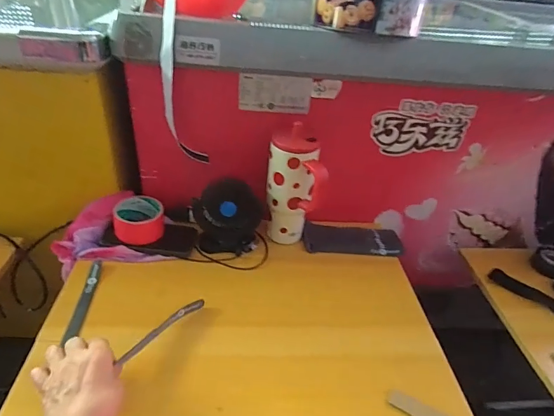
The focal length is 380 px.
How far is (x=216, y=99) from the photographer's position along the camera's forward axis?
71.5cm

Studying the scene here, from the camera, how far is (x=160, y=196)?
0.772 m

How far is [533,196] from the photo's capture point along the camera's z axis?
791 mm

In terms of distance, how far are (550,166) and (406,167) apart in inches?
11.34

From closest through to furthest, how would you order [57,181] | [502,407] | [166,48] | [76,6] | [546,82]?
[166,48], [546,82], [57,181], [502,407], [76,6]

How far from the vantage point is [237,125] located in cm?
74.8

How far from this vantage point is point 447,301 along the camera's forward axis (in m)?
1.324

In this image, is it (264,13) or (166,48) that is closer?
(166,48)

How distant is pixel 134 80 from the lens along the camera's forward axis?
65.5 cm

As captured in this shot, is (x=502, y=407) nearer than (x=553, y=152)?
No

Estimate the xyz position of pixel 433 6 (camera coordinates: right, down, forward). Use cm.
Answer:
(81.5, -104.9, 195.7)

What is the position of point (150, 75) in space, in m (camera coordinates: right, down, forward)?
(-0.221, -0.232, 0.658)

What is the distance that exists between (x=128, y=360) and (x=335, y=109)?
0.517 m

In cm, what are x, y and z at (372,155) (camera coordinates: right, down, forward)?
(18.7, -10.2, 73.5)

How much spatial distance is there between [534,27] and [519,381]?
217.0 cm

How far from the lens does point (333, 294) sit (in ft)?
2.184

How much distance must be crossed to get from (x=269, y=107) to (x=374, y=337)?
1.410 ft

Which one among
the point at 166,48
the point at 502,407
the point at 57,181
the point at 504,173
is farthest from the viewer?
the point at 502,407

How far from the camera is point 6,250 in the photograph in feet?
2.427

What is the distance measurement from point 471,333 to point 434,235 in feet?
1.831

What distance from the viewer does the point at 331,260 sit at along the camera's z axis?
718 mm

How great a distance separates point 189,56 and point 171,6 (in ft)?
0.239

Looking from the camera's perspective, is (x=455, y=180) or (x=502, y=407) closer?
(x=455, y=180)
